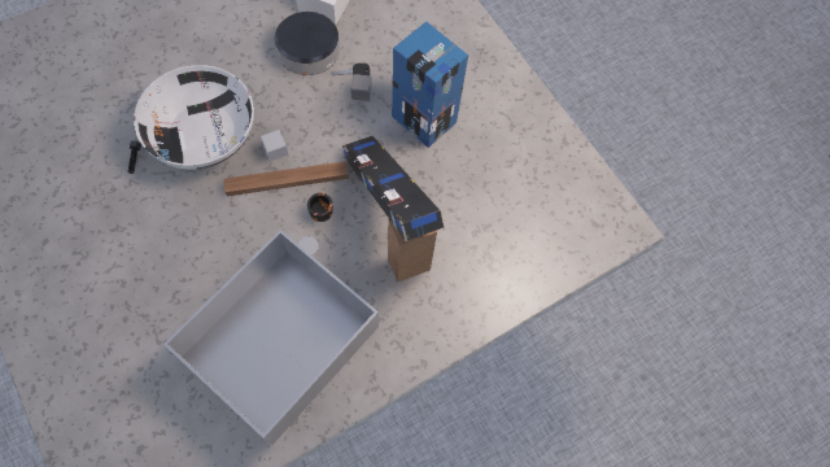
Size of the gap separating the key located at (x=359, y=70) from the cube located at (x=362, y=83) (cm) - 1.0 centimetres
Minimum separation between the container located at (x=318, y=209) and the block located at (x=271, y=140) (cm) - 7.5 centimetres
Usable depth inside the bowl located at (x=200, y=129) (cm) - 4.1 centimetres
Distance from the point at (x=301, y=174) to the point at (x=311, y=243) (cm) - 9.0 centimetres
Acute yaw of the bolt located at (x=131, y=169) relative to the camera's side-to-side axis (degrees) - 90°
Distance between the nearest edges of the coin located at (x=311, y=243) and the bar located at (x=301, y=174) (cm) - 7.1 centimetres
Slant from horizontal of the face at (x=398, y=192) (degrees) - 39°
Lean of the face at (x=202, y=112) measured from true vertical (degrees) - 90°
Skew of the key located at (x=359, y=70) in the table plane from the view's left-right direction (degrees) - 7°
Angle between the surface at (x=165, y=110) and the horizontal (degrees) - 39°
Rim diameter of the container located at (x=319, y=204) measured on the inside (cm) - 2.4 centimetres
